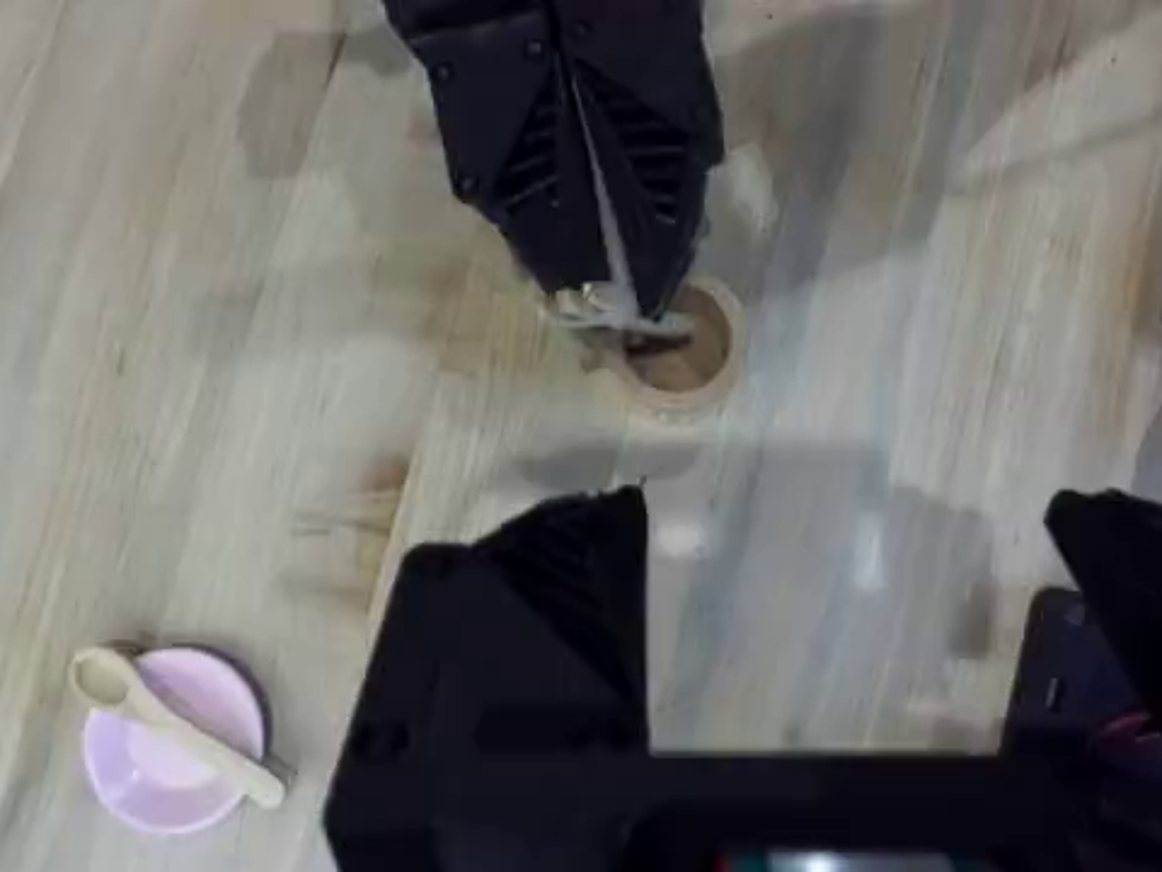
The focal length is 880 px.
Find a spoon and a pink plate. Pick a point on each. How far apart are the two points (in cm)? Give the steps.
Spoon: at (105, 674), depth ≈ 38.0 cm
Pink plate: at (158, 788), depth ≈ 38.5 cm
Gap across the image ≈ 5.5 cm
Depth gap = 38.5 - 38.0 = 0.5 cm
Distance = √(gap across the image² + depth gap²) = √(5.5² + 0.5²) = 5.5 cm
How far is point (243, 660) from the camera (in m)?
0.40
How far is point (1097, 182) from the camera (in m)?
0.41
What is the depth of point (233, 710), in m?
0.38
